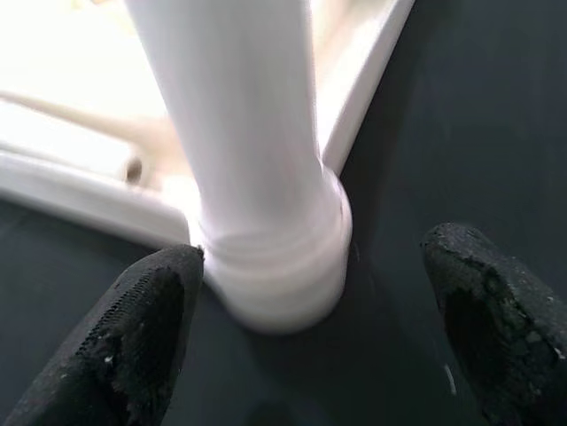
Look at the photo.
How far into the scene is point (525, 381), counting from the camera? 2.5 inches
Looking at this photo, what's the depth of point (491, 264)? 2.7 inches
What's the distance from my viewpoint to the white table leg seen at (238, 132)? 3.0 inches
State how much farther from the camera point (497, 36) is than point (451, 122). 1.7 inches
For the log: distance between point (451, 122) and the white table leg seen at (238, 132)? 5.5 inches
Depth-wise, which is further back, point (234, 43) or point (438, 88)? point (438, 88)
Can you tell how far point (551, 402) is from the camera? 2.3 inches
